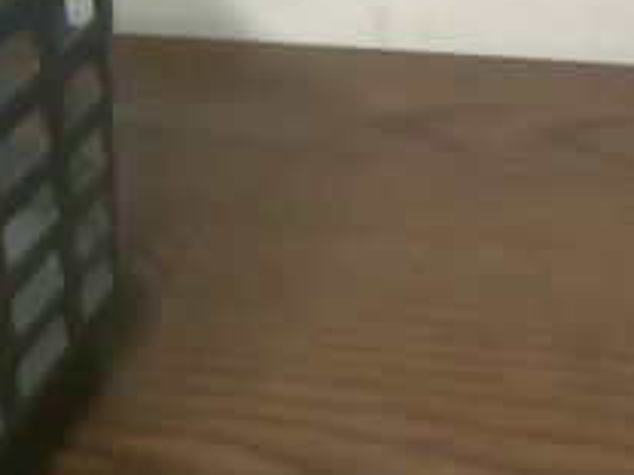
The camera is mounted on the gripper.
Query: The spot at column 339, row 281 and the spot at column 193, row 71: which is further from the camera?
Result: The spot at column 193, row 71
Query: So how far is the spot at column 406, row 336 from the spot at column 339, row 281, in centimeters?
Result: 4.6 cm
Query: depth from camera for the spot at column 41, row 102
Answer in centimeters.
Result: 27.9 cm
